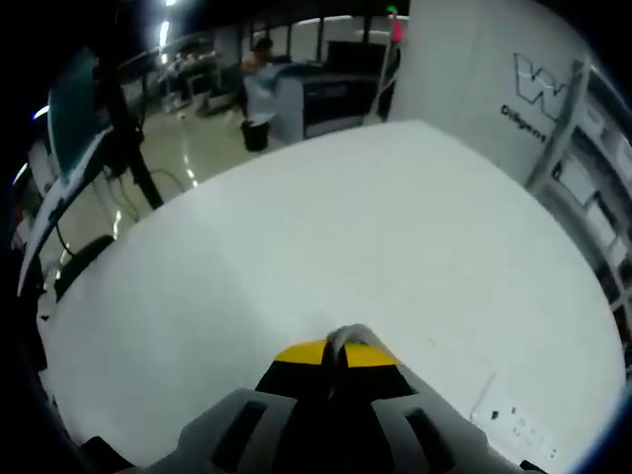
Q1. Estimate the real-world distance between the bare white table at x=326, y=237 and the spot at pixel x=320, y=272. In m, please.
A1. Roughly 0.044 meters.

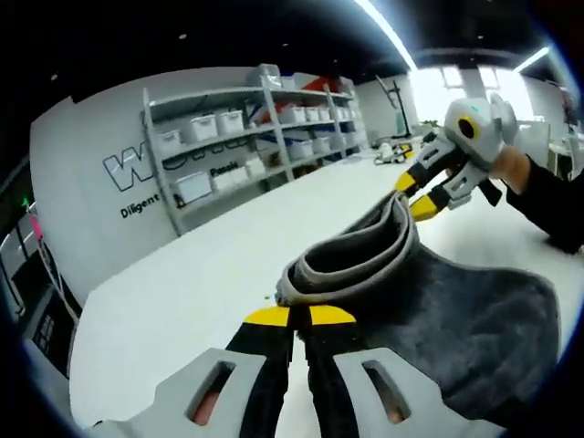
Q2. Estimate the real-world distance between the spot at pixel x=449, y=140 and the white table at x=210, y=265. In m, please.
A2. Roughly 0.516 meters.

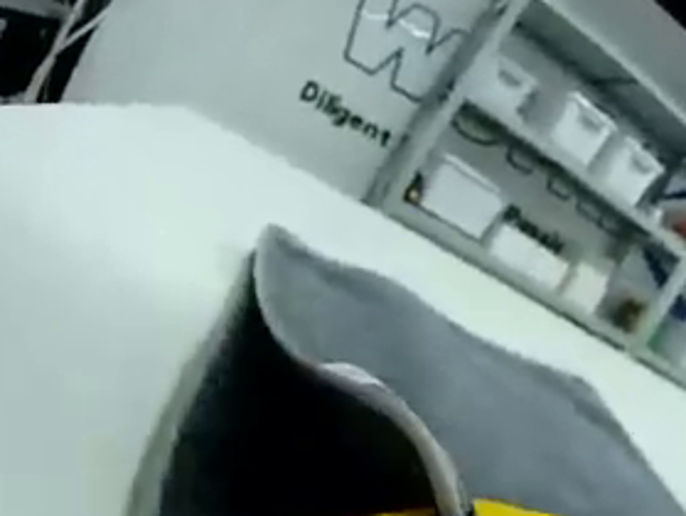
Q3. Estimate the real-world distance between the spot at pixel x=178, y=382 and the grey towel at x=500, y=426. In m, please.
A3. Roughly 0.200 meters.

